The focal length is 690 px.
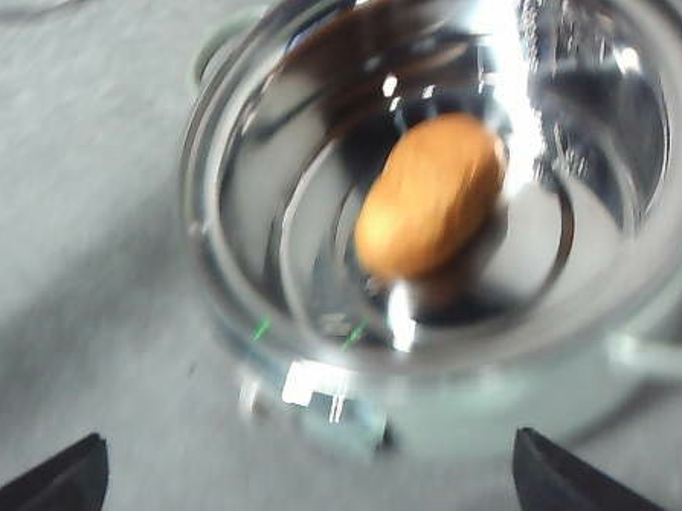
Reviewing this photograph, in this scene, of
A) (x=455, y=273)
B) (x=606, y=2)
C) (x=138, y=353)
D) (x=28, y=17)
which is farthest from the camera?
(x=28, y=17)

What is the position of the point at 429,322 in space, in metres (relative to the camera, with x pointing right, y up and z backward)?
(0.049, -0.038, -0.385)

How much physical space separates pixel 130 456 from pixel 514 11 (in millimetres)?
340

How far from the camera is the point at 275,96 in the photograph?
38.2 cm

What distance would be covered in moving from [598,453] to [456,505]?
7.7 centimetres

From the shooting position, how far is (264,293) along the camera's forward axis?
331 mm

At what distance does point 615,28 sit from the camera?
0.327 m

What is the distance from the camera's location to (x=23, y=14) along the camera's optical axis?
0.680 meters

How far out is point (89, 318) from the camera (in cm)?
48.7

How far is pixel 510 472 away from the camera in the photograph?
0.364 meters

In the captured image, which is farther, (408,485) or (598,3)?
(408,485)

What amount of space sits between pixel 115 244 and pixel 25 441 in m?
0.153

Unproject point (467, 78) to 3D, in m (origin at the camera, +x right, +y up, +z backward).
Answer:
(0.071, 0.099, -0.397)

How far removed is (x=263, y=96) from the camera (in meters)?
0.378

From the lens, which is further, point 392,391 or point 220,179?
point 220,179

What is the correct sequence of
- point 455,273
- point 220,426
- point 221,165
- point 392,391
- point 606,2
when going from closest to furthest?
point 392,391, point 606,2, point 221,165, point 455,273, point 220,426

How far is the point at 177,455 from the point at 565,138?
292 mm

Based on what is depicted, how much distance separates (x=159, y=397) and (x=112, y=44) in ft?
1.129

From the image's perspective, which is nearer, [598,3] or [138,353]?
[598,3]

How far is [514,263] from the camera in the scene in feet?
1.257

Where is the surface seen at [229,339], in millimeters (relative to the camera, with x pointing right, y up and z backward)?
(-51, -39, -314)

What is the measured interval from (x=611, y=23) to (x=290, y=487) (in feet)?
0.951

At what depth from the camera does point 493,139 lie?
0.352 meters
